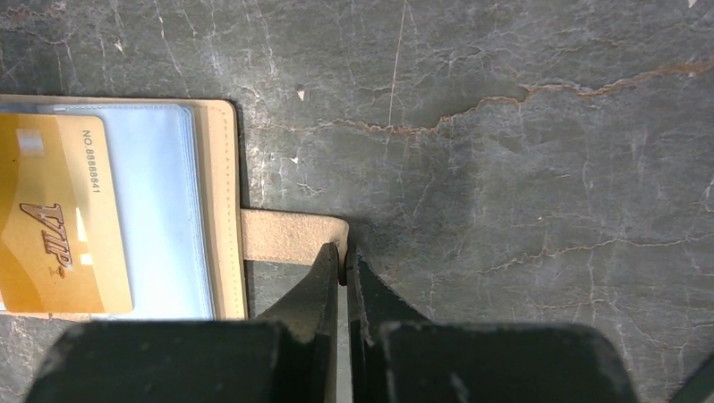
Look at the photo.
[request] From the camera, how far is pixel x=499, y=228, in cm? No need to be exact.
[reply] 14 centimeters
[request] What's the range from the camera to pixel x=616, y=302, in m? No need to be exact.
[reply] 0.14 meters
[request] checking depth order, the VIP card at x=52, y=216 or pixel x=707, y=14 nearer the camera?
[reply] pixel x=707, y=14
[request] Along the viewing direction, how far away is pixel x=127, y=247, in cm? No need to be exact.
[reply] 16 centimeters
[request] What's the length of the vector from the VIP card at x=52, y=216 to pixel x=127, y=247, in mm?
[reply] 31 millimeters
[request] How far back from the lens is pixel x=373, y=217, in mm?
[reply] 148 millimeters
